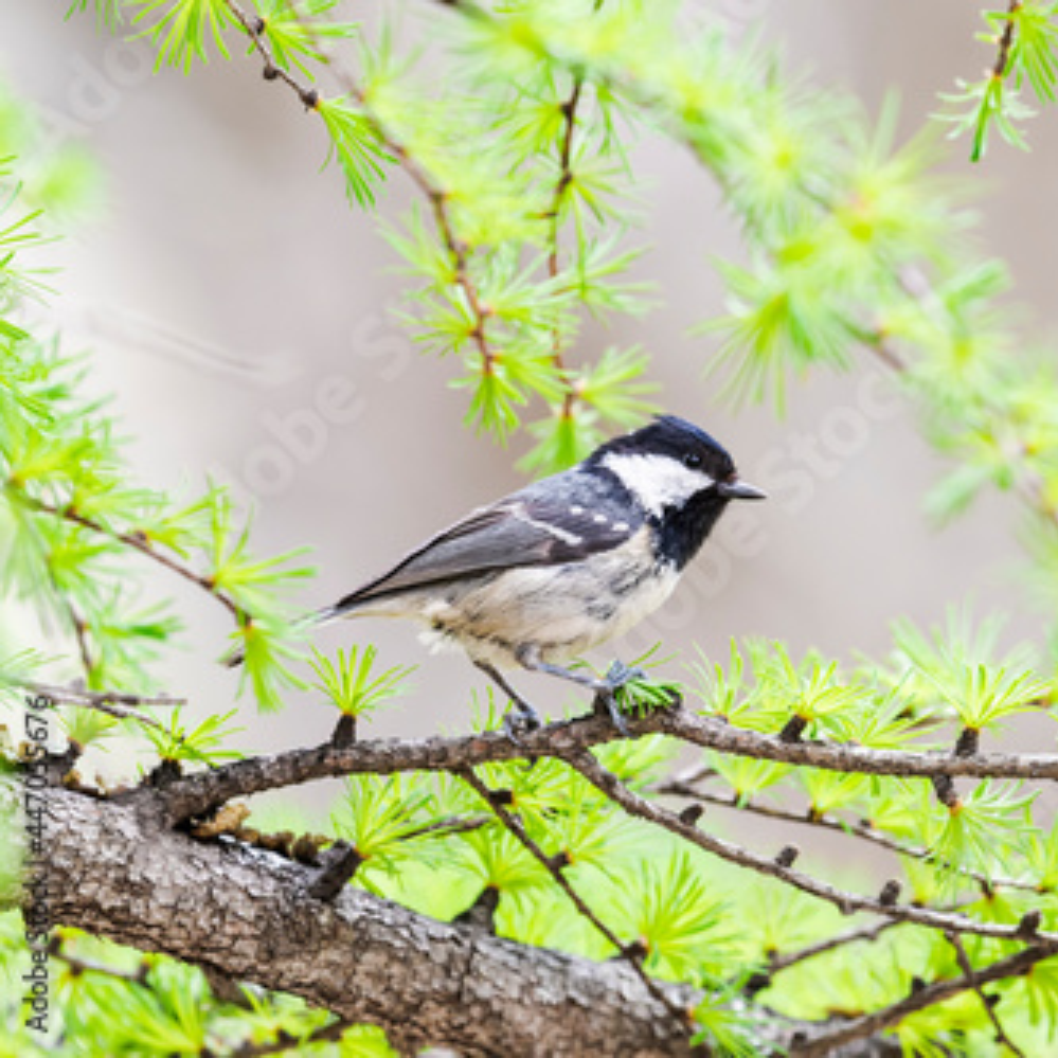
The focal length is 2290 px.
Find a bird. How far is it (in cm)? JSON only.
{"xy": [563, 560], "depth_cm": 56.9}
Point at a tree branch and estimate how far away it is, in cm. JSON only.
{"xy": [341, 945], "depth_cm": 47.6}
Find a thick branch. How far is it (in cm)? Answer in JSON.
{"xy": [684, 729], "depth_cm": 45.4}
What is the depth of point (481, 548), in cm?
56.6
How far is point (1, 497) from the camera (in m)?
0.421
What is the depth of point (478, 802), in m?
0.490
